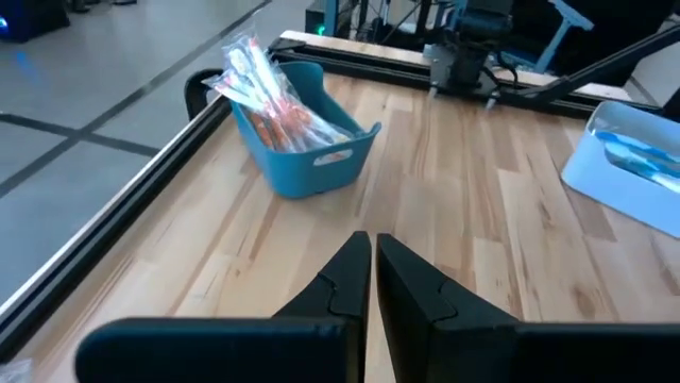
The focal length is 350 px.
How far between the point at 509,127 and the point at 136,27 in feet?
11.559

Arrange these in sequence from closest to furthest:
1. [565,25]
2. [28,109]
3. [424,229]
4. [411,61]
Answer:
[424,229] < [411,61] < [565,25] < [28,109]

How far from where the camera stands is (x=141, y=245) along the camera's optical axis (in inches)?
13.80

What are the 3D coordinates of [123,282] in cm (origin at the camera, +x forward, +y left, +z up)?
(32.0, 20.5, -8.3)

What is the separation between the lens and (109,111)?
2076 mm

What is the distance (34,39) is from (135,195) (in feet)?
11.180

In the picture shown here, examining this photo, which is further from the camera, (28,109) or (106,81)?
(106,81)

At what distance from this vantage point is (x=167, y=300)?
12.23 inches

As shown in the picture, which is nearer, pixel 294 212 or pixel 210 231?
pixel 210 231

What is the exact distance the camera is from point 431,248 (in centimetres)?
38.2

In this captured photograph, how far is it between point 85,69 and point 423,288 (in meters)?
3.116

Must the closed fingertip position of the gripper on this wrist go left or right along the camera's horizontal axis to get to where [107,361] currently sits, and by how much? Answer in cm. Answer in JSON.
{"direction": "left", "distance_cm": 3.4}

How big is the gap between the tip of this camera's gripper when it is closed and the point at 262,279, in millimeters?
251

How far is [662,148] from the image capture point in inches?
18.71

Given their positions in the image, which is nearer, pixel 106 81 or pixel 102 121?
pixel 102 121

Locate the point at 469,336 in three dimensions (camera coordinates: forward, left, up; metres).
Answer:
(0.047, -0.017, -0.020)

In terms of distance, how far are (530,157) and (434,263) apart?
0.282 meters

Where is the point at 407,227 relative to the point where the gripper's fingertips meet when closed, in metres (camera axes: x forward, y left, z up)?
(0.292, -0.066, -0.019)

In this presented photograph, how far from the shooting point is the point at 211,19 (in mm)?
3336

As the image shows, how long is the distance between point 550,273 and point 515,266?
38 mm

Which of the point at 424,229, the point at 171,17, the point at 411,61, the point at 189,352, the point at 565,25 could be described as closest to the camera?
the point at 189,352

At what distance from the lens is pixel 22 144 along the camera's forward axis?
5.859 ft

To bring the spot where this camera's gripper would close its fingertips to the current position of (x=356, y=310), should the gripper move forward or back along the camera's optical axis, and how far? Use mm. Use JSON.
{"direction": "back", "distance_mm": 48}

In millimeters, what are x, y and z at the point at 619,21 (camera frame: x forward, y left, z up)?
(1595, -1302, 807)

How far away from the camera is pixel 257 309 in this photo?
313 millimetres

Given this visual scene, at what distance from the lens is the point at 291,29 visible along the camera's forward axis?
10.746ft

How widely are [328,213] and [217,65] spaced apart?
2640 millimetres
